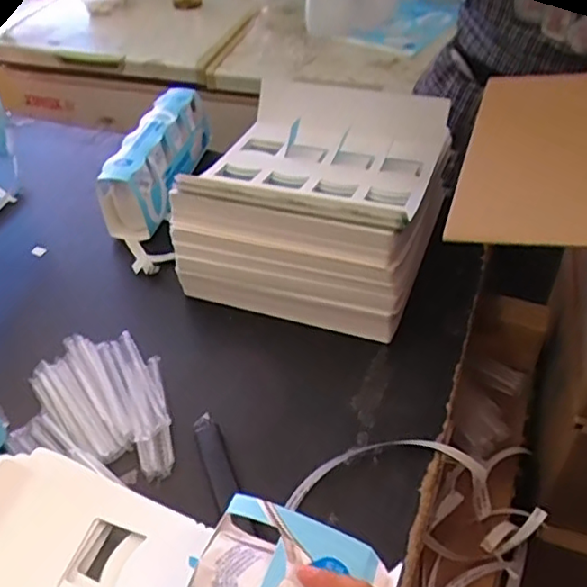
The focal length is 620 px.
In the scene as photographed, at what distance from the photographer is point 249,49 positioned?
1278 mm

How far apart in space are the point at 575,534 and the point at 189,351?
50.8 cm

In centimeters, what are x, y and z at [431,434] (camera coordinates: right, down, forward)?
(13.8, 14.1, 62.2)

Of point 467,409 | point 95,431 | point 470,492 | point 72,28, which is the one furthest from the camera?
point 72,28

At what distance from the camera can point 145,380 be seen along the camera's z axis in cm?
65.1

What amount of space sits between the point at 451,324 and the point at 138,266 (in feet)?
1.314

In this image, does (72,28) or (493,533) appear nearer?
(493,533)

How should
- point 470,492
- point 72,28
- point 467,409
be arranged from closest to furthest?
point 470,492 < point 467,409 < point 72,28

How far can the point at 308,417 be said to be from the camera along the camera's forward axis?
638 millimetres

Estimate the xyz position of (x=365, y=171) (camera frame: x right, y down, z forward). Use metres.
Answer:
(0.088, -0.149, 0.760)

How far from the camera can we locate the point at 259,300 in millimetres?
724

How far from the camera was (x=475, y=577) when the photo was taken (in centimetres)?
62.5

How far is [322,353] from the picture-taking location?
694 mm

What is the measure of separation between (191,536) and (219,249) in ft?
1.119

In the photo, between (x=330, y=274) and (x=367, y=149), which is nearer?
(x=330, y=274)

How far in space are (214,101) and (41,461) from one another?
0.844m

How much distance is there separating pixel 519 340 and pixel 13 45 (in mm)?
1244

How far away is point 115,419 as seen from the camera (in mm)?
622

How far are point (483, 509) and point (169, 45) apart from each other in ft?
3.799

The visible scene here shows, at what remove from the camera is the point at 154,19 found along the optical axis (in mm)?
1436

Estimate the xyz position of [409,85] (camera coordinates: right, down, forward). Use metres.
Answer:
(0.208, -0.373, 1.117)

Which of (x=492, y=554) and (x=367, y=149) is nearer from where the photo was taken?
(x=492, y=554)

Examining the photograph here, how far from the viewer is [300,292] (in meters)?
0.689
